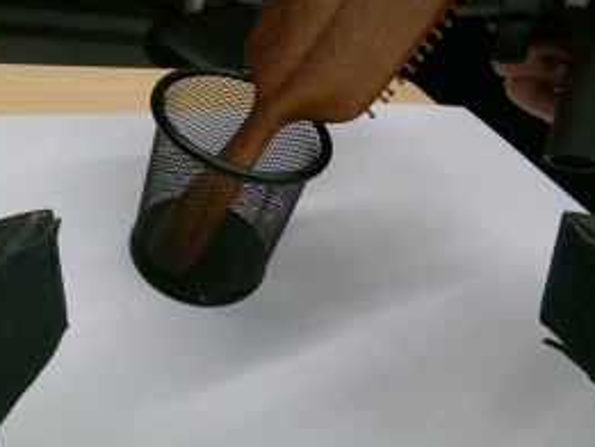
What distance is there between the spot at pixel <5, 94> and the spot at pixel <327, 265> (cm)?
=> 27.5 centimeters
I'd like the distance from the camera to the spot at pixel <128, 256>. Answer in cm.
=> 27.7 centimeters
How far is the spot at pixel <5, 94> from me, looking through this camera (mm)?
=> 365 millimeters
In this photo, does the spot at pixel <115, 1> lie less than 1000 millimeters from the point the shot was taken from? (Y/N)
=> N
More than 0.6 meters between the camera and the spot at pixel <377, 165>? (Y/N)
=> N
